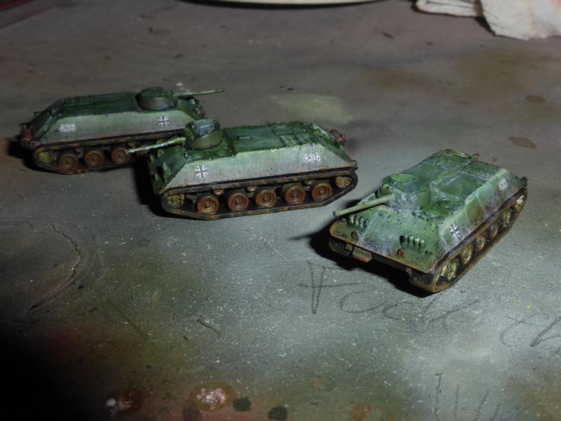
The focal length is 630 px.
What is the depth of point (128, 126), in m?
0.22
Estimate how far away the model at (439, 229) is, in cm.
16.7
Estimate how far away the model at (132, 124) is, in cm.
23.7
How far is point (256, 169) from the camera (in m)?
0.19
